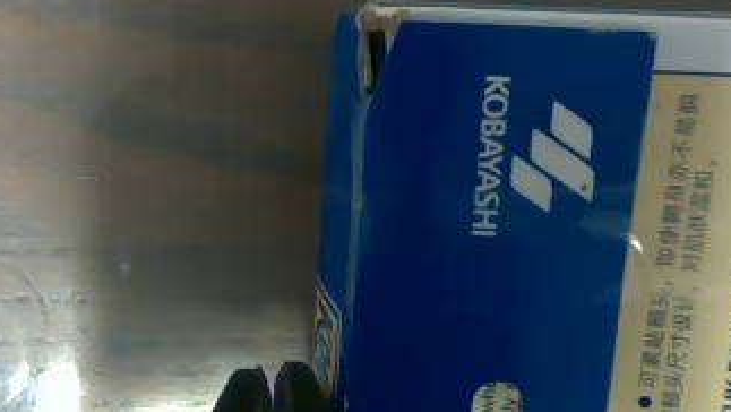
Between the spot at x=469, y=297 and the spot at x=37, y=202, the greater distance from the camera belongs to the spot at x=37, y=202.
Between the spot at x=440, y=245 and the spot at x=340, y=7, the greater distance from the camera belongs to the spot at x=340, y=7.
Between the spot at x=530, y=245 and the spot at x=179, y=12, the greater distance from the camera belongs to the spot at x=179, y=12.
